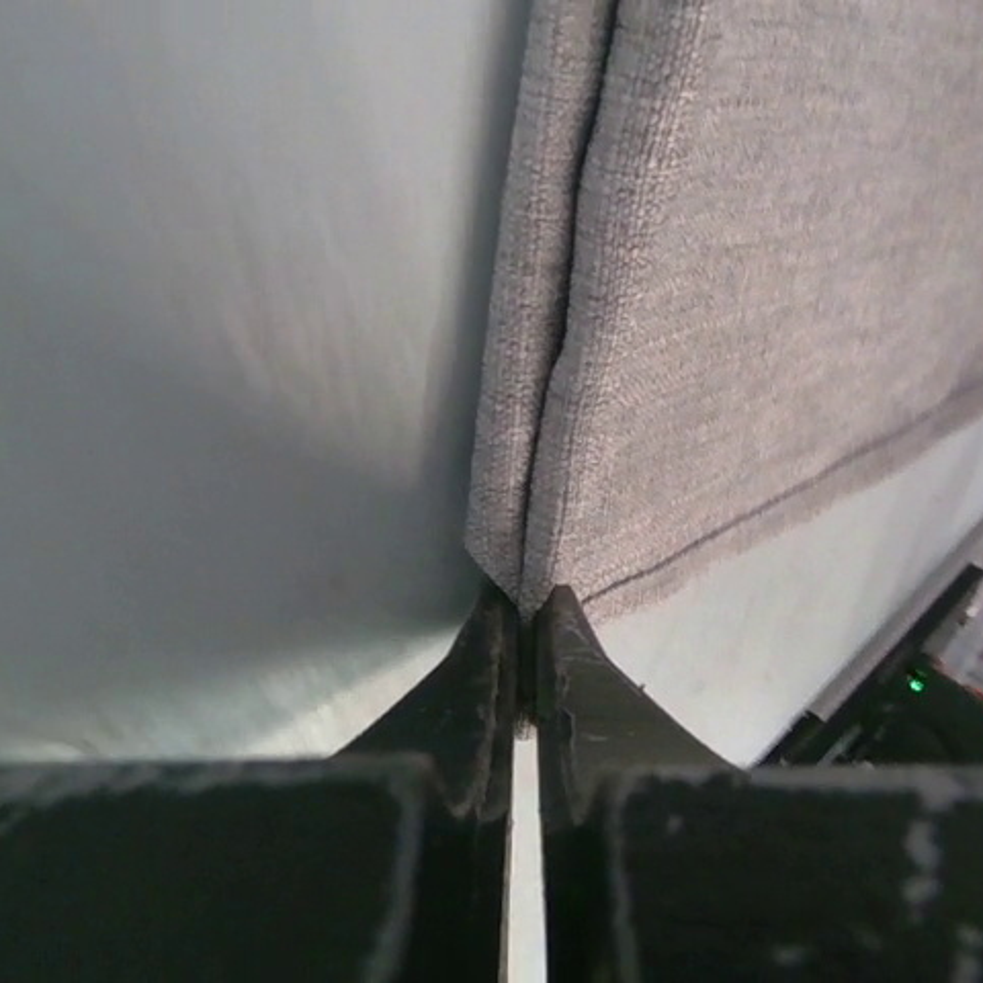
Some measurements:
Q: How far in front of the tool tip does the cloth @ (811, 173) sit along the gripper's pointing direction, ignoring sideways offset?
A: Roughly 2.1 inches.
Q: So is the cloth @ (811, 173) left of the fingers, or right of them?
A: Going by the photo, right.
